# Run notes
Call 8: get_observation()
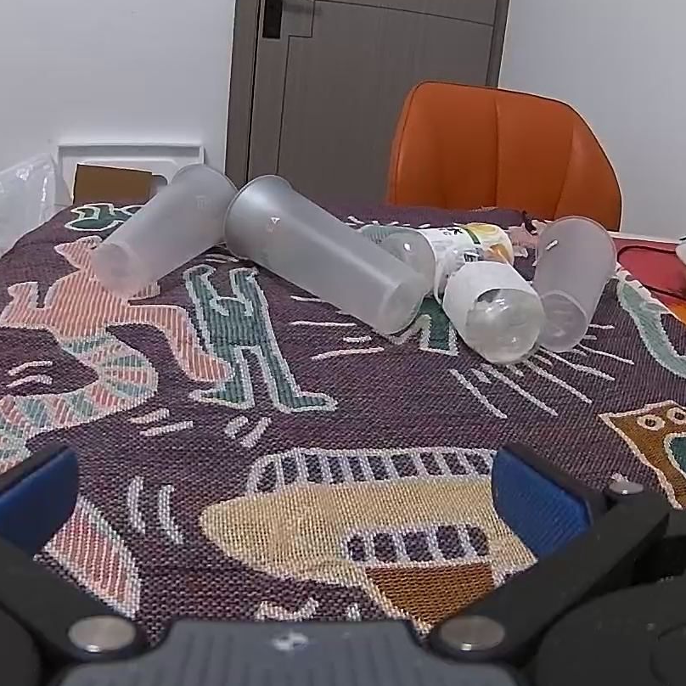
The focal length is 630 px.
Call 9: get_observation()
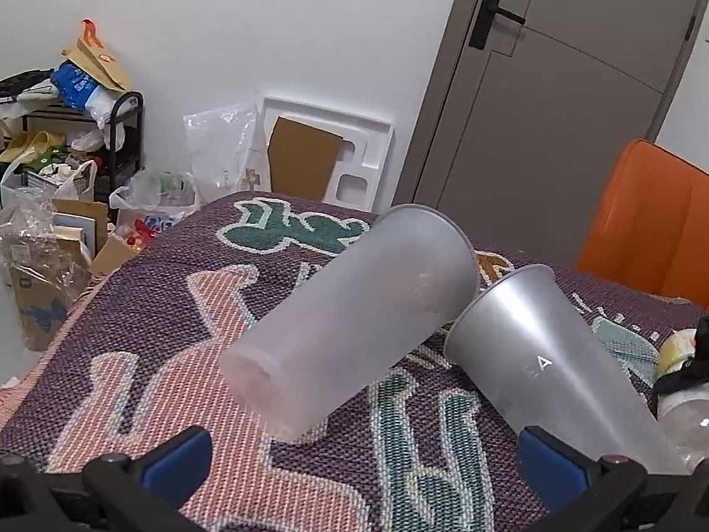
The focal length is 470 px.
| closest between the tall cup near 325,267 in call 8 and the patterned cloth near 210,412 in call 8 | patterned cloth |
